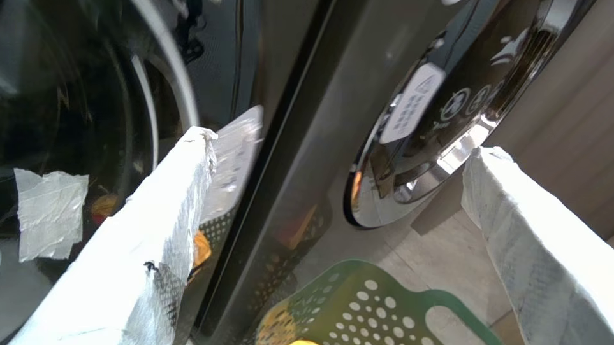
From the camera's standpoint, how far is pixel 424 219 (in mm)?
1293

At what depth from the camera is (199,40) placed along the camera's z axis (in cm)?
23.3

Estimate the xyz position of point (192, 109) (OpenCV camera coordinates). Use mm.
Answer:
(-74, -41, 269)

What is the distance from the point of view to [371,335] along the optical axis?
0.669 meters

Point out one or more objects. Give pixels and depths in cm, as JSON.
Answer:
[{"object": "basket", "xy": [384, 321], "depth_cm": 64.6}]

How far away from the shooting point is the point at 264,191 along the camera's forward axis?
467 mm

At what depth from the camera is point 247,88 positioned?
29.9cm

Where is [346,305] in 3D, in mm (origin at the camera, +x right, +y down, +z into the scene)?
(63, 216, 674)

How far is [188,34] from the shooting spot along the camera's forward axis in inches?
8.84

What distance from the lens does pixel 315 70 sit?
353 millimetres

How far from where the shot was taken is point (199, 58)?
0.243 meters
